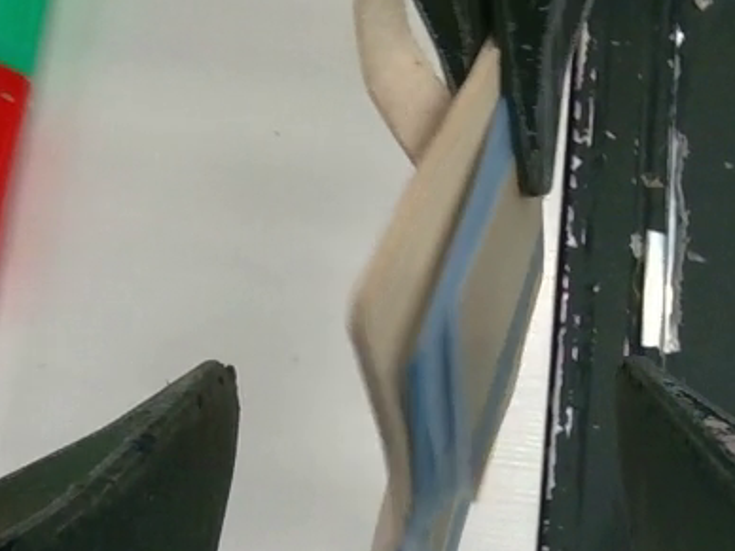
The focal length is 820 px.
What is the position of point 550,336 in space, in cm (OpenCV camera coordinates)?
(10.6, 3.5, 46.4)

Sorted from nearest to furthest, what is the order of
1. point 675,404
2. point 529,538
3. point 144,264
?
1. point 675,404
2. point 529,538
3. point 144,264

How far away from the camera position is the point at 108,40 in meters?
0.506

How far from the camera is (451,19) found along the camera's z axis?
15.2cm

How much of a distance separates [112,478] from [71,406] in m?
0.390

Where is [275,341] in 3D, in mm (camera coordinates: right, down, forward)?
(-50, 37, 465)

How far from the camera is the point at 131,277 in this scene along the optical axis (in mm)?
474

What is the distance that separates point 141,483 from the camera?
0.329ft

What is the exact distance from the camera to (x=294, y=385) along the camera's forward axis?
0.460 metres

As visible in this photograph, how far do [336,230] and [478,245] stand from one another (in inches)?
13.08

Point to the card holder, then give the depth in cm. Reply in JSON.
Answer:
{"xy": [451, 370], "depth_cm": 14.3}

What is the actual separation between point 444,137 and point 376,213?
1.131 feet

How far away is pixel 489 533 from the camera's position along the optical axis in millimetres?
440

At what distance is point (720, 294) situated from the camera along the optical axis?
46.5 centimetres

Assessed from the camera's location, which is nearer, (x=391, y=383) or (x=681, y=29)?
(x=391, y=383)

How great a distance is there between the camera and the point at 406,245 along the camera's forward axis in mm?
126

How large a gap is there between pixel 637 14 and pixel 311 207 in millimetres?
241

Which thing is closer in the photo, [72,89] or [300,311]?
[300,311]
